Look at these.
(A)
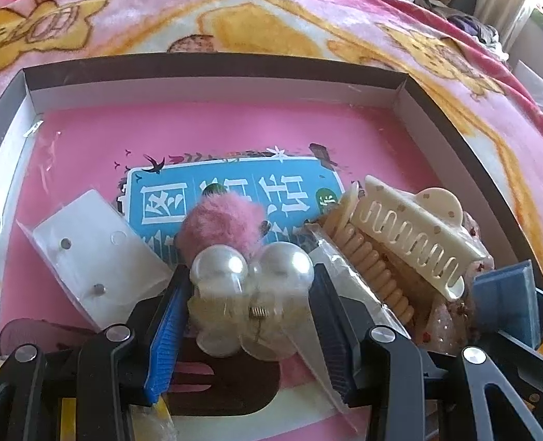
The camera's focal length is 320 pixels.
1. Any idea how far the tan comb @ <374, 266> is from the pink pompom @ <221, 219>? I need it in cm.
7.5 centimetres.
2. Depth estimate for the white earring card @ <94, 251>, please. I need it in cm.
11.9 centimetres.
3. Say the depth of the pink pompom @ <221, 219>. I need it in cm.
11.9 centimetres.
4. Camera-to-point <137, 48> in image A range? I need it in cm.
23.3 centimetres.
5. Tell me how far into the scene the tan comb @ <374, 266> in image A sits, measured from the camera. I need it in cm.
14.5 centimetres.
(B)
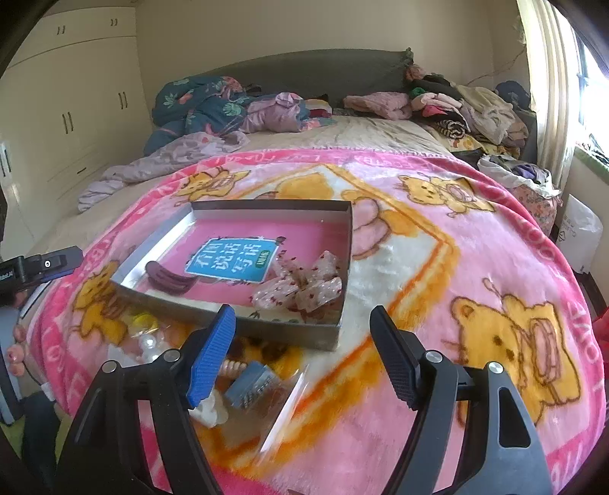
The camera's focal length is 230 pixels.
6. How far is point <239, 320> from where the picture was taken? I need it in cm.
19.3 centimetres.
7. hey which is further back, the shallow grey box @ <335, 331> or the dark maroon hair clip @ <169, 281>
The dark maroon hair clip.
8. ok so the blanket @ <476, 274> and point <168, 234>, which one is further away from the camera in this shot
Point <168, 234>.
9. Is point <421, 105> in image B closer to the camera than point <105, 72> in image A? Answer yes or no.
No.
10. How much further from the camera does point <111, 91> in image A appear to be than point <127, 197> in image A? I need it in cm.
2.7 centimetres.
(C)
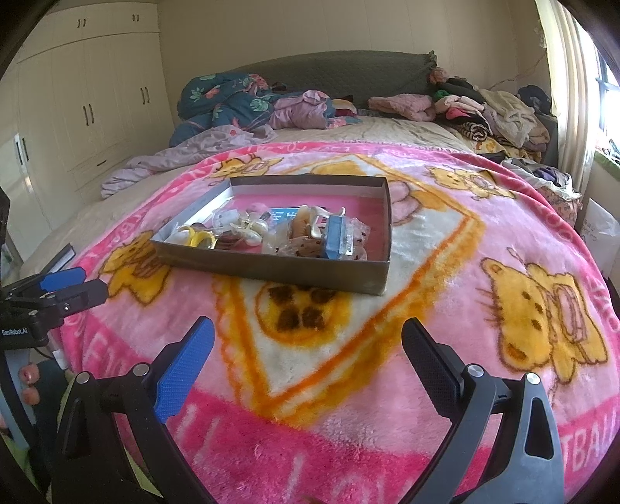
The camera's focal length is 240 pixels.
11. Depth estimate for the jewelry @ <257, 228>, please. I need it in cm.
29.5 centimetres.
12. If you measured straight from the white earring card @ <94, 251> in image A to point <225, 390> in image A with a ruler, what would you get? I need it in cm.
7.7 centimetres.
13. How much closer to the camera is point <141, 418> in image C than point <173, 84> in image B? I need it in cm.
100.7 centimetres.
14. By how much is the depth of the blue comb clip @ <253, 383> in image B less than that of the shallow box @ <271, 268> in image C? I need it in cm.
7.5 centimetres.
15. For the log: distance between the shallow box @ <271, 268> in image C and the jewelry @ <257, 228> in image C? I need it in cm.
8.1 centimetres.
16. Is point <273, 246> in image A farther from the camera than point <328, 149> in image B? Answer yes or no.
No.
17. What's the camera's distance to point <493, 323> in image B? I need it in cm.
18.5 centimetres.
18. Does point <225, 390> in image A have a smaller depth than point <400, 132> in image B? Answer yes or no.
Yes.
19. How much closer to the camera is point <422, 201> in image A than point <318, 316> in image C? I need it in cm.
5.4 centimetres.
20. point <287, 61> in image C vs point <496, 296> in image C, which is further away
Point <287, 61> in image C.
